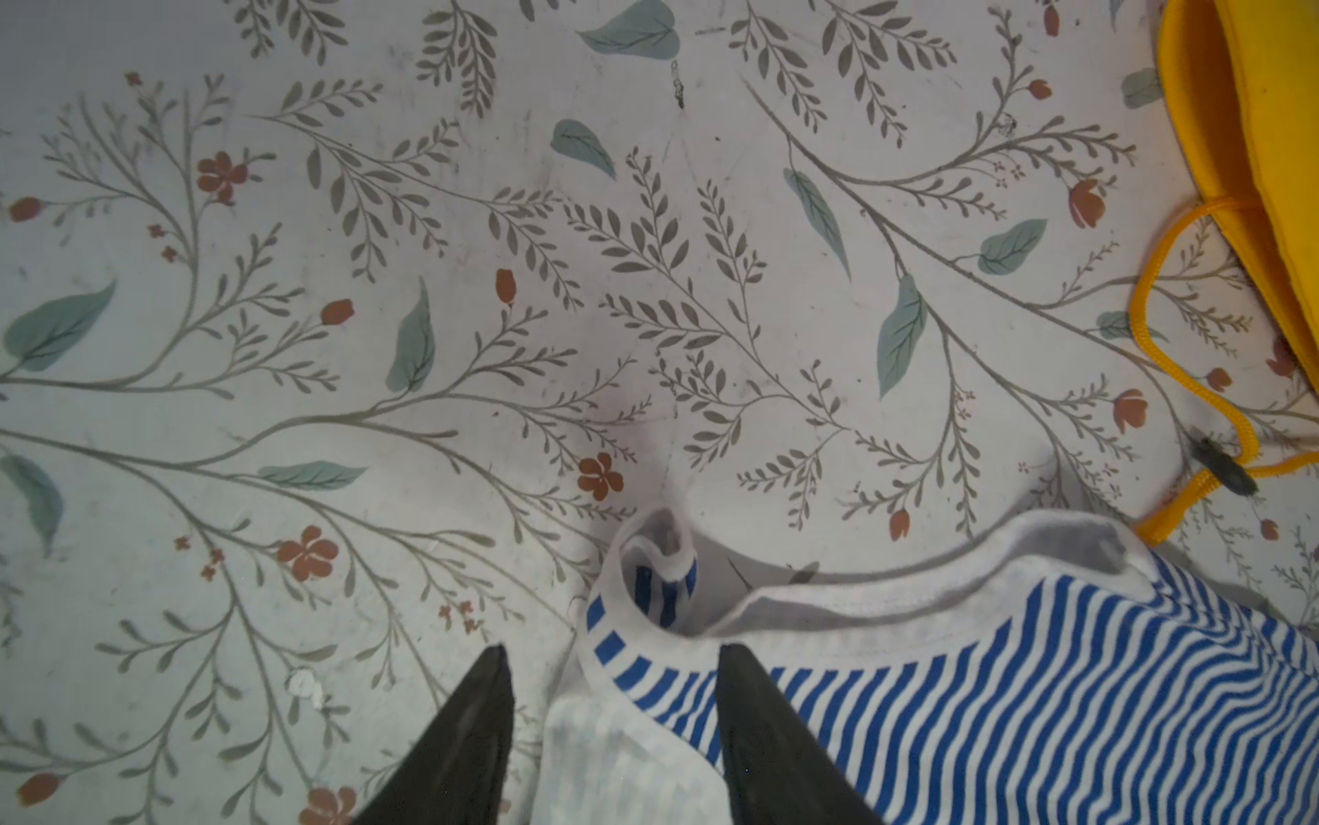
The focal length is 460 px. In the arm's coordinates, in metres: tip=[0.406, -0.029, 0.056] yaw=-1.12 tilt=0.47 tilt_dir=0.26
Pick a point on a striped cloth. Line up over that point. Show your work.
Striped cloth: at (1046, 680)
Where the gripper would land: (606, 597)
Error right in the picture ≈ 0.162 m
Error up in the picture ≈ -0.042 m
Picture right, in the arm's axes = (cos(yaw), sin(yaw)) = (cos(-1.12), sin(-1.12)) = (0.436, -0.900)
Picture up, in the arm's axes = (-sin(yaw), cos(yaw)) = (0.900, 0.436)
Move = error right × picture right + error up × picture up = 0.162 × (0.436, -0.900) + (-0.042) × (0.900, 0.436) = (0.033, -0.164) m
Target = tip + move = (0.406, -0.029) + (0.033, -0.164) = (0.439, -0.193) m
Distance to move = √(0.033² + (-0.164)²) = 0.167 m
Lined up before moving (within 0.02 m)? 0.167 ≥ 0.02, so no
